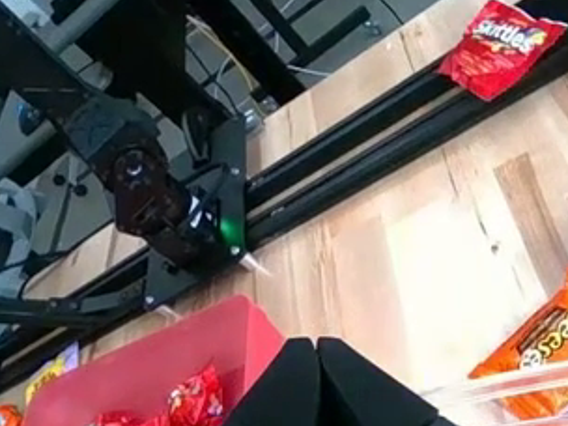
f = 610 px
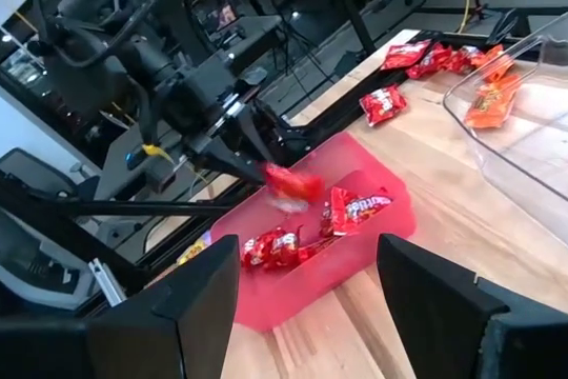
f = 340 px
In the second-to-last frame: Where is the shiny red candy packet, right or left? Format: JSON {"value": "right"}
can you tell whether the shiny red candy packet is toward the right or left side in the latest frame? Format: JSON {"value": "right"}
